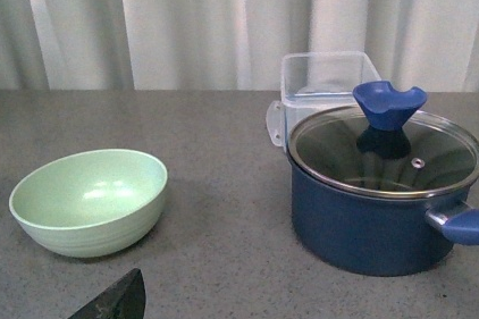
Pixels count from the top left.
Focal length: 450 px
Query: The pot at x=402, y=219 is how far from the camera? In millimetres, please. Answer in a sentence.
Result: The pot is at a depth of 339 millimetres.
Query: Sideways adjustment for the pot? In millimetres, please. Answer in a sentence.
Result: In the left-right direction, the pot is displaced from the claw by 79 millimetres to the right.
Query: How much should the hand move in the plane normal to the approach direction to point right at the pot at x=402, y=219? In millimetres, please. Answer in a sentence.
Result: The alignment correction needed for the pot at x=402, y=219 in the gripper's own frame is 79 millimetres to the right and 125 millimetres down.
